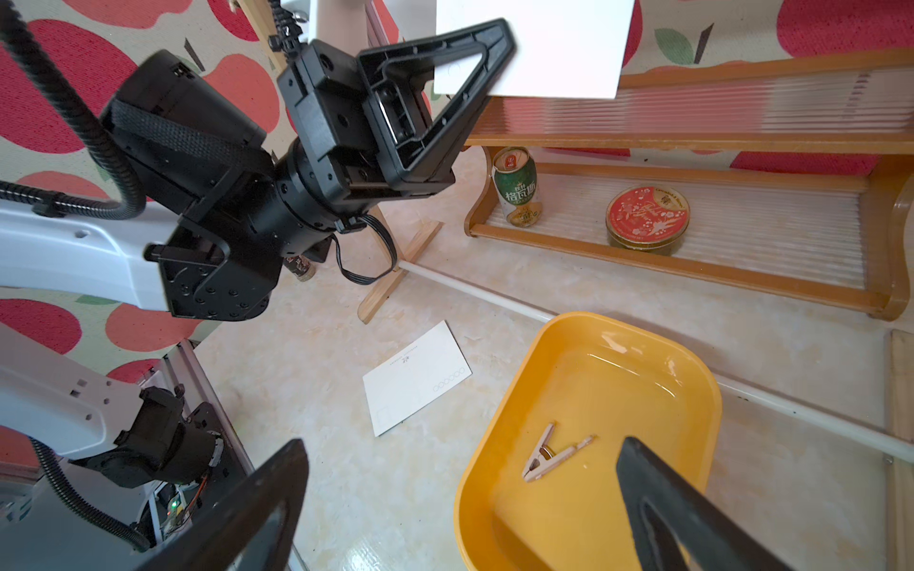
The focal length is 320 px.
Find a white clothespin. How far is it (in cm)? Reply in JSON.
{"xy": [544, 460], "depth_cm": 32.5}
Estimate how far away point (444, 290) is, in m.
0.526
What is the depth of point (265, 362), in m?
0.556
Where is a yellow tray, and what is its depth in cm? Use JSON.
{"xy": [604, 379], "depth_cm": 35.9}
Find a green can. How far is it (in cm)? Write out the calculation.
Position in the image: (515, 167)
Endpoints: (497, 190), (537, 183)
Span in pixels = sqrt((537 - 497)^2 + (190 - 183)^2) = 41 px
Actual span: about 6.0 cm
Distance from the camera = focal length * actual span / span in pixels = 320 * 6.0 / 41 = 46.8 cm
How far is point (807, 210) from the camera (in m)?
0.403
